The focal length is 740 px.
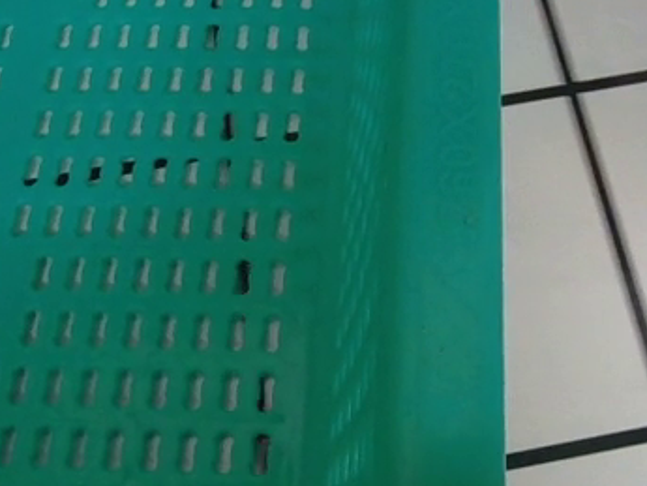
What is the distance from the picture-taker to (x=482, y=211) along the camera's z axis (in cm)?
8.9

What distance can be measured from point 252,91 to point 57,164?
5.4cm

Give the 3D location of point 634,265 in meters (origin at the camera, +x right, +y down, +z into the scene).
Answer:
(0.079, 0.006, 0.181)

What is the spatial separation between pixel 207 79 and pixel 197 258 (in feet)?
0.178

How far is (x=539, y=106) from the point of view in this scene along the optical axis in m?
0.203

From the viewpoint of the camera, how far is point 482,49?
0.317 ft

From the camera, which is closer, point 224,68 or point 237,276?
point 237,276

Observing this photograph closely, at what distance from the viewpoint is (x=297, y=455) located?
171mm

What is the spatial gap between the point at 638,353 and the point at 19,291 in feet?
0.502

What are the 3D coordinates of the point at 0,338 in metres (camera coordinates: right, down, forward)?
(-0.077, 0.023, 0.187)

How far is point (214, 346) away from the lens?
0.599 feet

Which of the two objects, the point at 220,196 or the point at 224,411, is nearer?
the point at 224,411

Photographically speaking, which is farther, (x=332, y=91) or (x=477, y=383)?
(x=332, y=91)

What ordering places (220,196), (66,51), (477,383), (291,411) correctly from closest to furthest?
(477,383), (291,411), (220,196), (66,51)

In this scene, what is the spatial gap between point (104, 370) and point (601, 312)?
122mm

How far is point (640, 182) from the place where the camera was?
191 mm

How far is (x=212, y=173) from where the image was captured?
7.90 inches

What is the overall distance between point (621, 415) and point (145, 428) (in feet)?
0.370

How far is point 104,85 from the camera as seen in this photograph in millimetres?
214

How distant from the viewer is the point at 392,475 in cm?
7.9

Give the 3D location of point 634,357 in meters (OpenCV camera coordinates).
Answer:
(0.076, 0.028, 0.173)

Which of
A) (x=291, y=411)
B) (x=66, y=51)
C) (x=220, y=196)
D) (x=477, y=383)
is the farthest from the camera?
(x=66, y=51)
